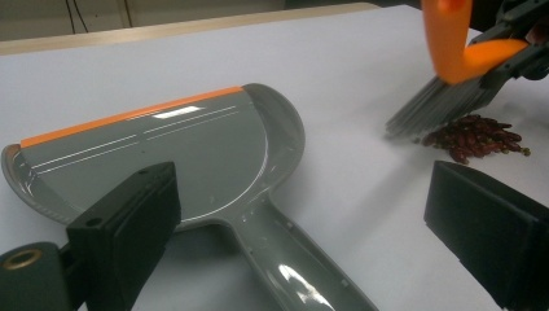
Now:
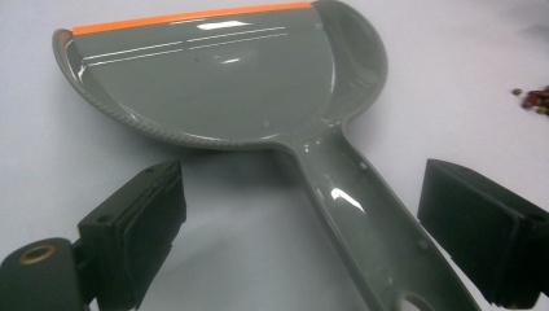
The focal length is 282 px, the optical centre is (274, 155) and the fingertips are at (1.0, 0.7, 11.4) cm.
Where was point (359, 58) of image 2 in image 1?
[286, 128]
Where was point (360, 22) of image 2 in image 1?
[280, 99]
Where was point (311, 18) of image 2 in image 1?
[244, 99]
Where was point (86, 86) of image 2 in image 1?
[35, 195]
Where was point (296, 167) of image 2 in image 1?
[234, 238]
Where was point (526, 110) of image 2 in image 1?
[428, 149]
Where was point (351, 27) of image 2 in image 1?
[274, 103]
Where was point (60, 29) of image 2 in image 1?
[9, 145]
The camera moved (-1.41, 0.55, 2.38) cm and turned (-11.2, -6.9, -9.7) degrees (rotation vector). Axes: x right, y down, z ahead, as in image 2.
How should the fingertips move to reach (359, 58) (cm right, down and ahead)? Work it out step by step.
Same point in image 1: (286, 128)
Lens distortion: small
Without the rotation = (286, 128) rotated by (11.2, 6.9, 9.7) degrees = (331, 76)
Parallax in x = 331 - 359 = -28 px
Pixels from centre = 331 - 274 = 57 px
Depth = (focal length * move right - pixels from centre * move ahead) / parallax = (282 * (-1.41) - 57 * 2.38) / (-28) = (-397.62 - 135.66) / (-28) = -533.28 / (-28) = 19.0 cm
Right of the camera = (x - centre x) * depth / focal length = (359 - 274) * 19.0 / 282 = 5.7 cm
Down from the camera = (y - centre y) * depth / focal length = (58 - 155) * 19.0 / 282 = -6.5 cm
From the fingertips = (right, down, depth) - fingertips = (5.7, -6.5, 19.0) - (1.0, 0.7, 11.4) = (4.7, -7.2, 7.6) cm
Would the fingertips close on that exact spot? no
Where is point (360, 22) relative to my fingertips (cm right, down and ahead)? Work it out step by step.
Same point in image 1: (280, 99)
Lens distortion: small
Without the rotation = (280, 99) rotated by (11.2, 6.9, 9.7) degrees = (331, 43)
Parallax in x = 331 - 360 = -29 px
Pixels from centre = 331 - 274 = 57 px
Depth = (focal length * move right - pixels from centre * move ahead) / parallax = (282 * (-1.41) - 57 * 2.38) / (-29) = (-397.62 - 135.66) / (-29) = -533.28 / (-29) = 18.4 cm
Right of the camera = (x - centre x) * depth / focal length = (360 - 274) * 18.4 / 282 = 5.6 cm
Down from the camera = (y - centre y) * depth / focal length = (22 - 155) * 18.4 / 282 = -8.7 cm
From the fingertips = (right, down, depth) - fingertips = (5.6, -8.7, 18.4) - (1.0, 0.7, 11.4) = (4.6, -9.4, 7.0) cm
Would the fingertips close on that exact spot? no
